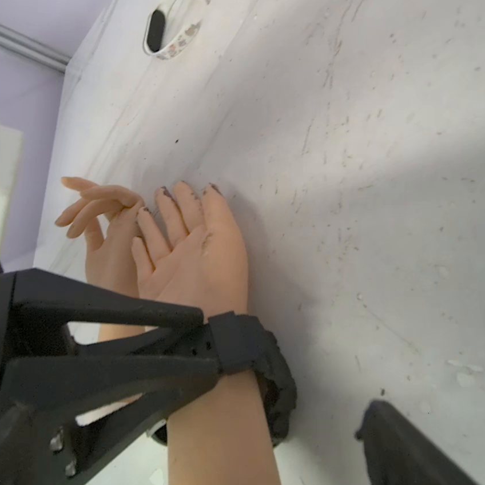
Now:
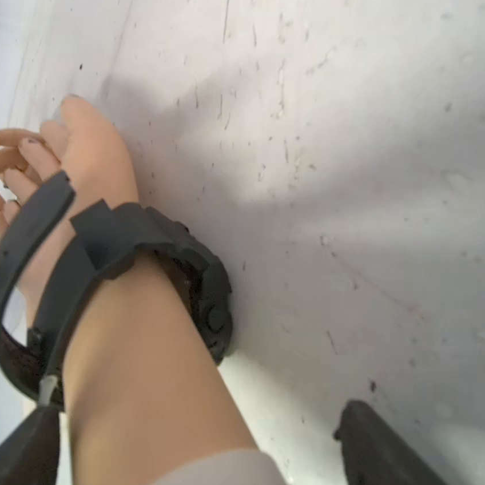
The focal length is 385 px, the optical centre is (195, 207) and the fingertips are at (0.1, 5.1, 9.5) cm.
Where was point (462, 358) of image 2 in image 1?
[437, 375]
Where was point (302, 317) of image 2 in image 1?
[339, 345]
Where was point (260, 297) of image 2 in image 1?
[310, 330]
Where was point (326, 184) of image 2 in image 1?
[364, 261]
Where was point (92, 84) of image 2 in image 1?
[185, 157]
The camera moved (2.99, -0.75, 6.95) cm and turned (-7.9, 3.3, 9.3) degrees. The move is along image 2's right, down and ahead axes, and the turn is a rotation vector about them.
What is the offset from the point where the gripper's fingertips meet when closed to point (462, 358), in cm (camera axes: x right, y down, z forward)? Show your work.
Same point in image 1: (437, 375)
Lens distortion: small, but non-square pixels can throw off triangulation
Depth ~ 8.3 cm
Right of the camera ~ 5.8 cm
Down from the camera ~ 3.1 cm
From the fingertips = (right, down, depth) - fingertips = (5.8, 3.1, 8.3) - (0.1, 5.1, 9.5) = (5.7, -2.0, -1.2) cm
Would closing now pinch that exact spot? no
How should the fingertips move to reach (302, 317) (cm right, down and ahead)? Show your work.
Same point in image 1: (339, 345)
Lens distortion: small, but non-square pixels can throw off triangulation
Depth ~ 11.6 cm
Right of the camera ~ 3.2 cm
Down from the camera ~ 3.1 cm
From the fingertips = (right, down, depth) - fingertips = (3.2, 3.1, 11.6) - (0.1, 5.1, 9.5) = (3.1, -2.0, 2.1) cm
Would closing now pinch that exact spot? no
